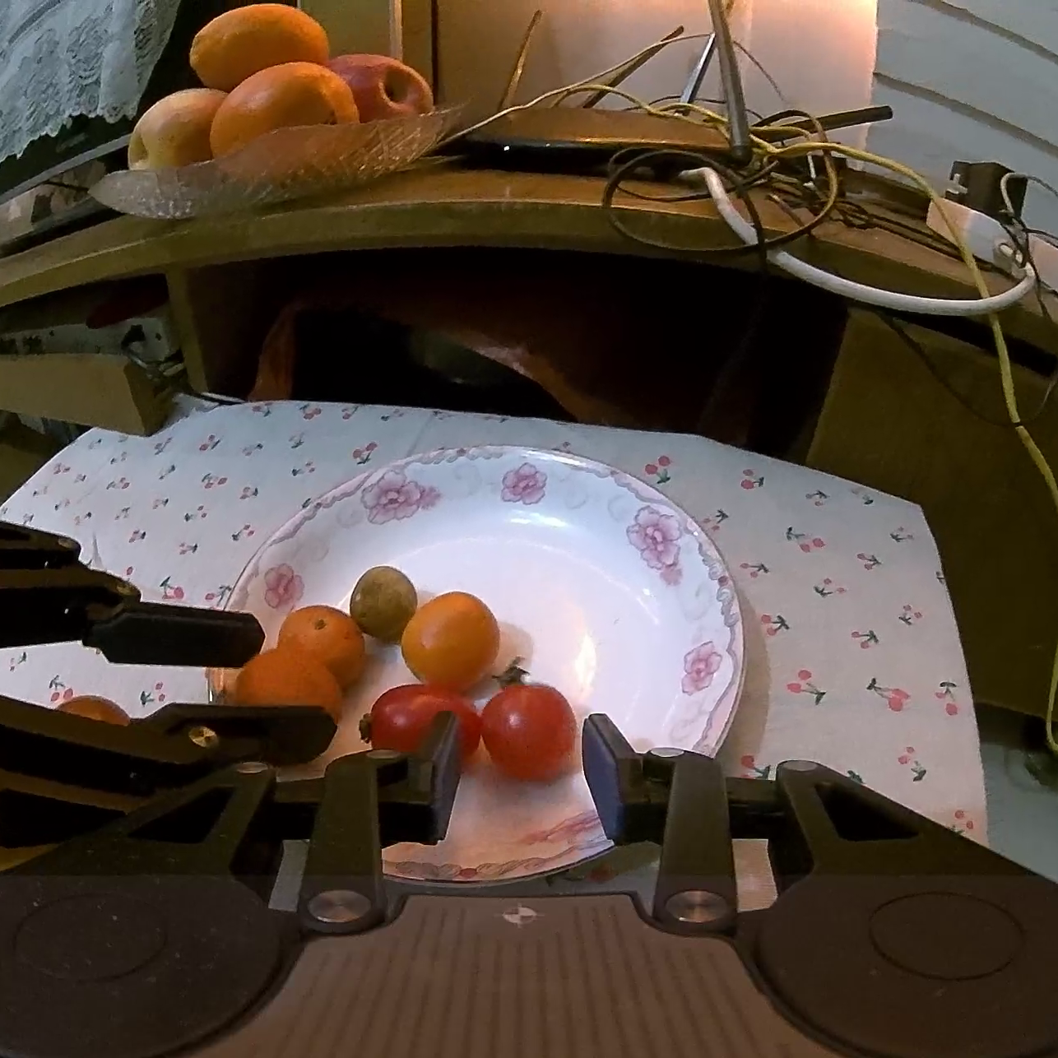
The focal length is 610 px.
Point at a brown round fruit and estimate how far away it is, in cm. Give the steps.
Location: (383, 601)
Endpoints: (365, 634), (399, 571)
Apparent span = sqrt((399 - 365)**2 + (634 - 571)**2) = 72 px
Real span ~ 2.6 cm
Depth = focal length * real span / apparent span = 610 * 2.6 / 72 = 22.0 cm
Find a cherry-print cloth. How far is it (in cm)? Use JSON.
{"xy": [832, 577], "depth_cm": 24.4}
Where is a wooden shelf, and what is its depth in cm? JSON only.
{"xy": [437, 215], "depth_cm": 25.1}
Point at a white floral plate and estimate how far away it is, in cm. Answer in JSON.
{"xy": [601, 527], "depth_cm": 24.5}
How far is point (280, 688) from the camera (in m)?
0.164
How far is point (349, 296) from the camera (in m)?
0.376
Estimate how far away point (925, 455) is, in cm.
26.4
